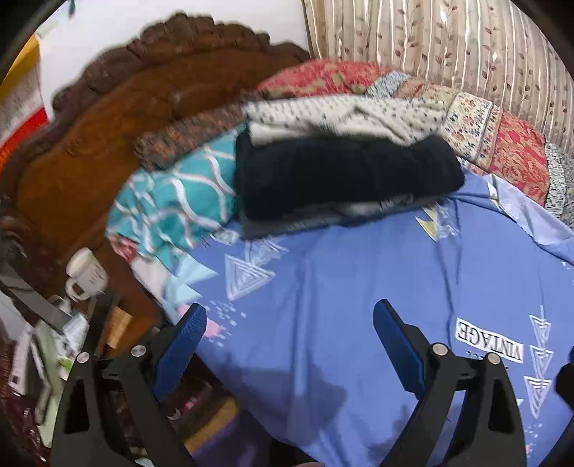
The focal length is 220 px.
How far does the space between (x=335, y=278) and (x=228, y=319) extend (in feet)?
0.574

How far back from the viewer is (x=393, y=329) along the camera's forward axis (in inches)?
3.41

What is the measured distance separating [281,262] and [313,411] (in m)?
0.241

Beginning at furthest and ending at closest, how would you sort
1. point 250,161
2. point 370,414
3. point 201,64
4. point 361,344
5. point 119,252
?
point 201,64 > point 119,252 > point 250,161 > point 361,344 > point 370,414

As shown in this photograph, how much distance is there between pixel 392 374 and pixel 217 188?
1.432 feet

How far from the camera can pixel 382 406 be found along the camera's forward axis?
0.188 meters

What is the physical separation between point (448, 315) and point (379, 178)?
25.8cm

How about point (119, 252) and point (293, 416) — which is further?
point (119, 252)

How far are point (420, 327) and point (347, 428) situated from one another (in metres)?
0.162

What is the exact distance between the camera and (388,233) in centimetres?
38.3

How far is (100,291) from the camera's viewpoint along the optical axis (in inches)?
14.42

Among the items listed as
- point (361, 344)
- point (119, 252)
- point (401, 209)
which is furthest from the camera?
point (119, 252)

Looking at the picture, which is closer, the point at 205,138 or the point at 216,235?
the point at 216,235

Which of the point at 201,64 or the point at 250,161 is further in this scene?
the point at 201,64

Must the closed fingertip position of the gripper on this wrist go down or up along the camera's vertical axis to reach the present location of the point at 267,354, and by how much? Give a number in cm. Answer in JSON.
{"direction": "down", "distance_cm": 11.0}

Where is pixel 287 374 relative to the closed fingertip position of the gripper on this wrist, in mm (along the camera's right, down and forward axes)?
(0, 126, 111)

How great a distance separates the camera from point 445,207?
1.317 feet

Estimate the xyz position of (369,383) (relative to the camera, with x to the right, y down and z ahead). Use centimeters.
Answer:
(9.8, 16.5, 21.4)

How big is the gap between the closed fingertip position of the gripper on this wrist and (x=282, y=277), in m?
0.220

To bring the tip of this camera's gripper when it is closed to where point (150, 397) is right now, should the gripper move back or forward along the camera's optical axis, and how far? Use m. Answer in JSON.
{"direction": "back", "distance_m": 0.085}

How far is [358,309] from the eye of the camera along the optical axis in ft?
0.949

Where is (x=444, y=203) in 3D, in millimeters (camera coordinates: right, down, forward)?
(363, -96, 410)

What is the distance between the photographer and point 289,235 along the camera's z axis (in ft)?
1.366

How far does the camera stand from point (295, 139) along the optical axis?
35.3cm

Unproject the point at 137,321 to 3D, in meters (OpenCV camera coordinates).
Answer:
(-0.290, 0.147, 0.335)

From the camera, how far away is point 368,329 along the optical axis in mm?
265
